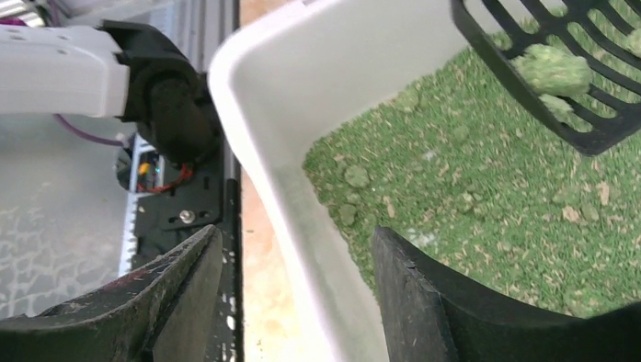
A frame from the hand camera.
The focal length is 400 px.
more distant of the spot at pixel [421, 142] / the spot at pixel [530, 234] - the spot at pixel [421, 142]
